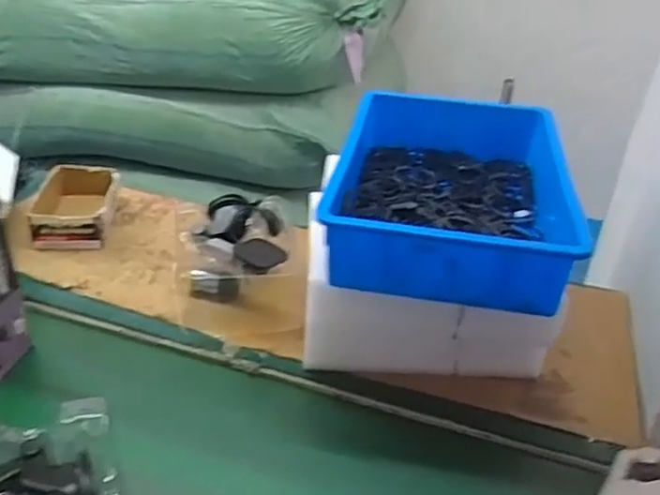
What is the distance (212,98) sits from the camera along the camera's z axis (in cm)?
185.8

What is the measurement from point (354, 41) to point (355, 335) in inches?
42.27

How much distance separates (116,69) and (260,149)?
18.82 inches

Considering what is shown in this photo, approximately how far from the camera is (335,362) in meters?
0.773

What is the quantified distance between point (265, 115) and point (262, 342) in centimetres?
110.0

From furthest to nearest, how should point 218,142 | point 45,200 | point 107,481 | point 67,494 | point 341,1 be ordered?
point 218,142, point 341,1, point 45,200, point 107,481, point 67,494

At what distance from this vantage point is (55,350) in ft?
2.578

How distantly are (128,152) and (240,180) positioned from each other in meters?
0.394

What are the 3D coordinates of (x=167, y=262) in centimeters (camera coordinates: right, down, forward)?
(-24.0, 2.1, 96.7)

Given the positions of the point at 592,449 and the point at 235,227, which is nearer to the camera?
the point at 592,449

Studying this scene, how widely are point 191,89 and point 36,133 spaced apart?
0.544m

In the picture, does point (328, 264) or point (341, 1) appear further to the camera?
point (341, 1)

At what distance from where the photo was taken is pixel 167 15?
1.629m

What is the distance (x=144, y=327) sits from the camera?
2.664 feet

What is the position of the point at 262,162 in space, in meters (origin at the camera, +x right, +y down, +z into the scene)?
(-0.189, -0.239, 1.845)

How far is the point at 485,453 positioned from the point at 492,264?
0.204 meters

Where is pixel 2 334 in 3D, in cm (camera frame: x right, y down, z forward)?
(-36.6, 9.7, 73.3)

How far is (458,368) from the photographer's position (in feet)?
2.564

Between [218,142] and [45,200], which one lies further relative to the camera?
[218,142]

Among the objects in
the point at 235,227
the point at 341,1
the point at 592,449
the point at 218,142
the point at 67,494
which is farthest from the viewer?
the point at 218,142

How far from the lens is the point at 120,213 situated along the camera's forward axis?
1.076m

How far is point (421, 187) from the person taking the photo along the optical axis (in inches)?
34.44

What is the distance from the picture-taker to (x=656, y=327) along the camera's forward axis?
76.6 centimetres
